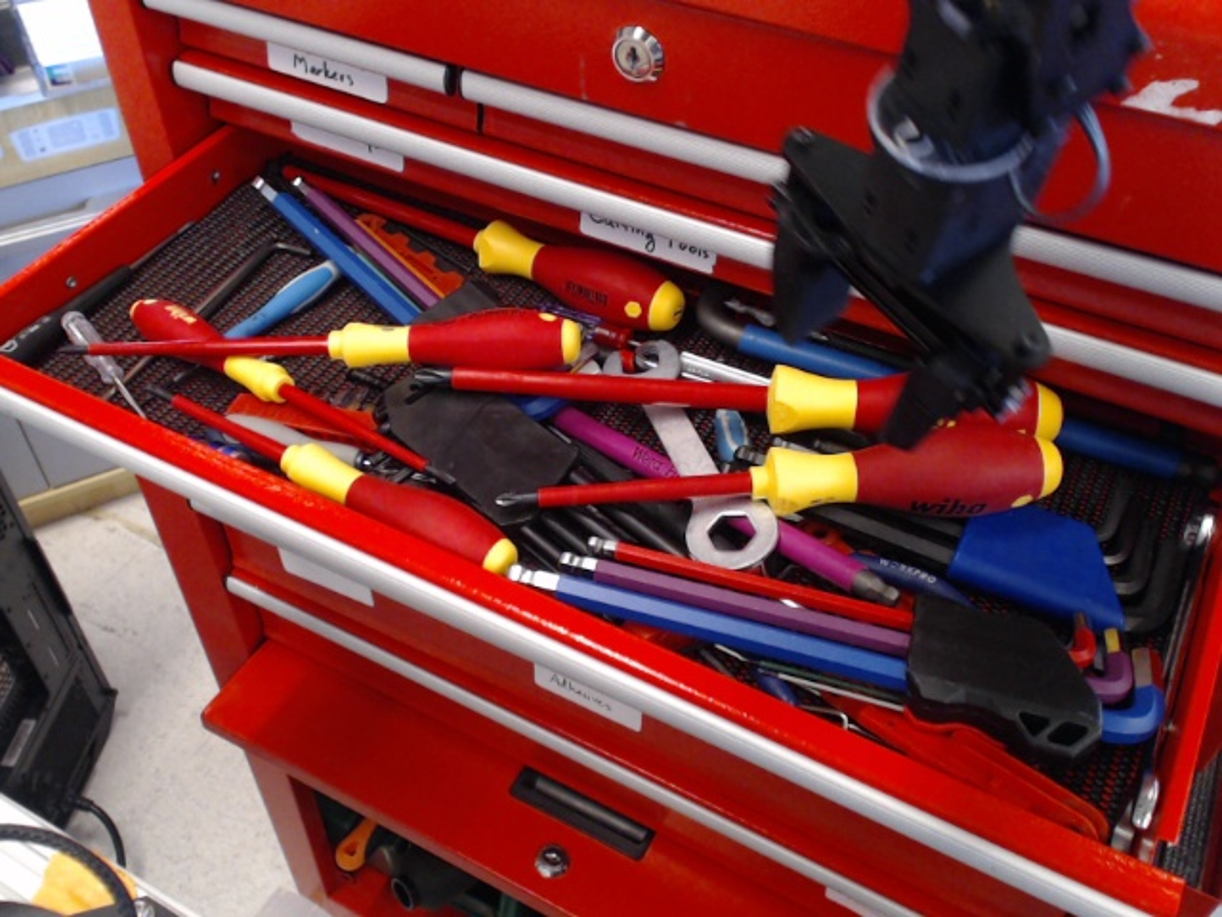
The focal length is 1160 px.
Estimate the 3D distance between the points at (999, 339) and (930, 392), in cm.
2.9
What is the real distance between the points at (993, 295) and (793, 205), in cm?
6.7
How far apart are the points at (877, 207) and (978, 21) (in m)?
0.066
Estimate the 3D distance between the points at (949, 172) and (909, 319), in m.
0.067
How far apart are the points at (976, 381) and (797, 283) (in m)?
0.067
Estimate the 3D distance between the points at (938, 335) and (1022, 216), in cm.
4.0
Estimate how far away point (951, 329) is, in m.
0.330
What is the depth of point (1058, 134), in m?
0.298
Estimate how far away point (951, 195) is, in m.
0.286
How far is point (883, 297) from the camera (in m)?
0.341
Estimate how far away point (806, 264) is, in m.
0.356
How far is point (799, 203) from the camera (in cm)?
34.8
